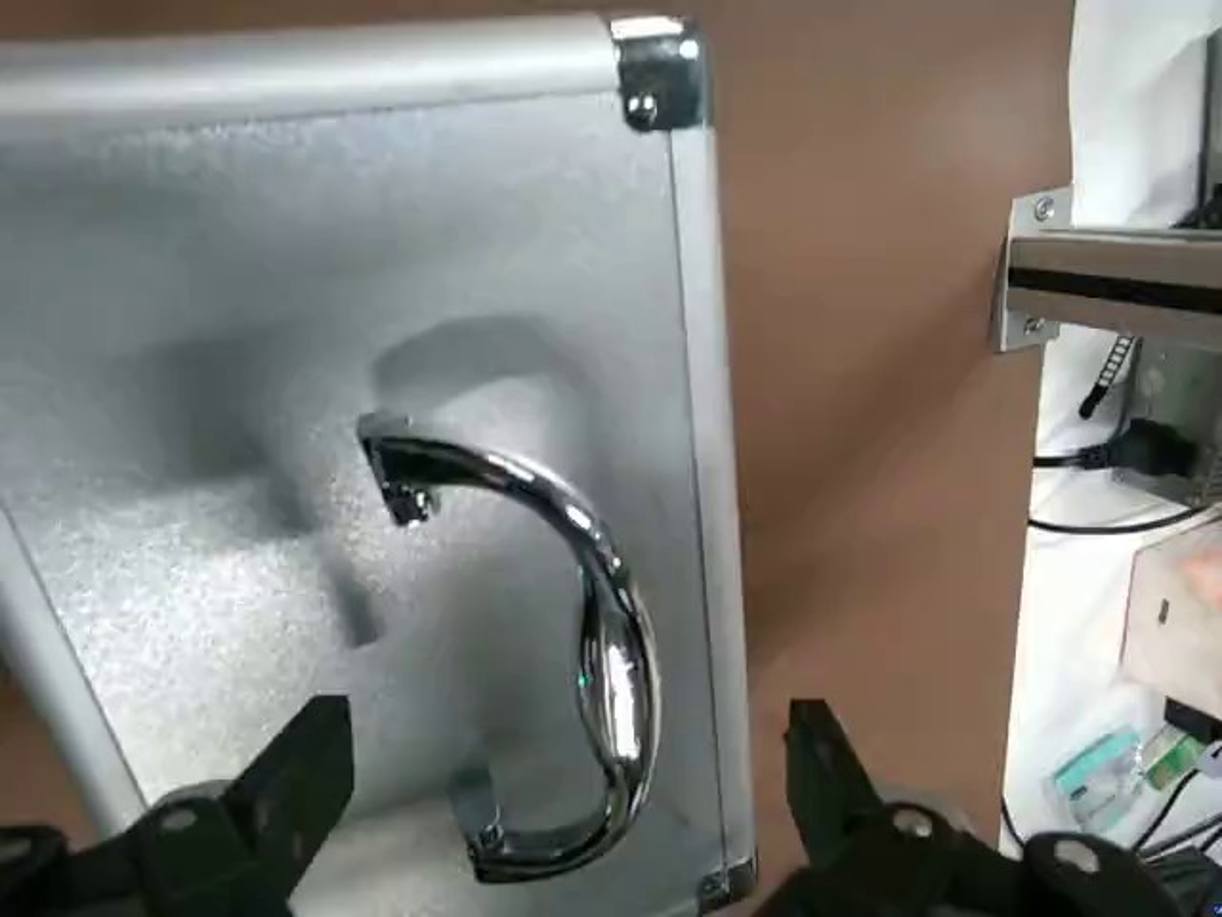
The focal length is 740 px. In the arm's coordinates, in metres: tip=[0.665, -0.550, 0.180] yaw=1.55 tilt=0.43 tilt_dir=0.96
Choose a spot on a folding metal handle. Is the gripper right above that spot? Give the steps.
Folding metal handle: pixel (594, 633)
Spot straight below the gripper: (550, 658)
Offset right in the picture ~ 0.007 m
Offset up in the picture ~ 0.013 m
Picture right, in the arm's axes = (cos(yaw), sin(yaw)) = (cos(1.55), sin(1.55)) = (0.021, 1.000)
Picture up, in the arm's axes = (-sin(yaw), cos(yaw)) = (-1.000, 0.021)
Move = offset right * picture right + offset up * picture up = 0.007 * (0.021, 1.000) + 0.013 * (-1.000, 0.021) = (-0.013, 0.007) m
Target = tip + move = (0.665, -0.550) + (-0.013, 0.007) = (0.652, -0.543) m
Length of the move = sqrt((-0.013)**2 + 0.007**2) = 0.015 m
Lined up (within 0.02 m)? 0.015 < 0.02, so yes
